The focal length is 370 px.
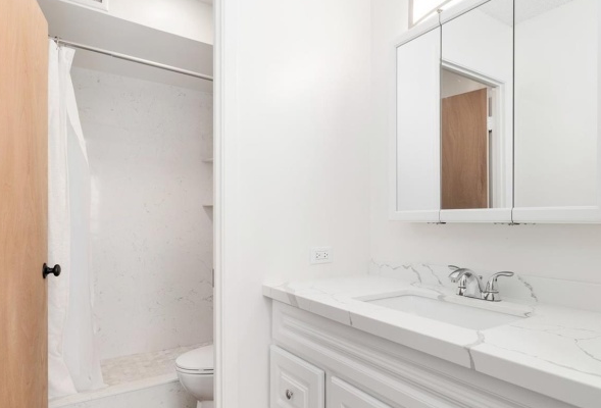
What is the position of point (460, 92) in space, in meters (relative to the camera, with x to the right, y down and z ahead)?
(0.60, -0.41, 1.38)

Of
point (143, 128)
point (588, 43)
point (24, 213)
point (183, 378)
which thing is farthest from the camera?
point (143, 128)

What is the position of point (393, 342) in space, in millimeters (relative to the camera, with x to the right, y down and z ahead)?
(243, 363, 943)

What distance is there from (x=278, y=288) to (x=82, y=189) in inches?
52.0

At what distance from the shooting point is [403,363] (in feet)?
3.01

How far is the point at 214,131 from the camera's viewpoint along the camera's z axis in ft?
4.76

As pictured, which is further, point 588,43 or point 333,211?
point 333,211

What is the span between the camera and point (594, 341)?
0.78m

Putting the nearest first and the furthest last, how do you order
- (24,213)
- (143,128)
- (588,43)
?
(588,43) → (24,213) → (143,128)

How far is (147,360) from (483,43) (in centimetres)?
264

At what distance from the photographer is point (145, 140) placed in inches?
108

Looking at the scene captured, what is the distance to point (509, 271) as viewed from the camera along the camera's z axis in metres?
1.24

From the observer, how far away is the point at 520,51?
1194 mm

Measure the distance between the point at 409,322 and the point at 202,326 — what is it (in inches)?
91.0

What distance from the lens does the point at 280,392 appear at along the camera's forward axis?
1388 millimetres

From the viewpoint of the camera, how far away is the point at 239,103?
1468mm

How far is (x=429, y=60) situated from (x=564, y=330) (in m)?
1.08

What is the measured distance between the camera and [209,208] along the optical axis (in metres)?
2.85

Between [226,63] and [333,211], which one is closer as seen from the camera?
[226,63]

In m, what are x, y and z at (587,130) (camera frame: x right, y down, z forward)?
(0.81, -0.21, 1.04)

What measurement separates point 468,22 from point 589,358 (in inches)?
45.6

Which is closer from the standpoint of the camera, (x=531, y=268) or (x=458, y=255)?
(x=531, y=268)

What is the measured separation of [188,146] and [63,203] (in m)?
1.21
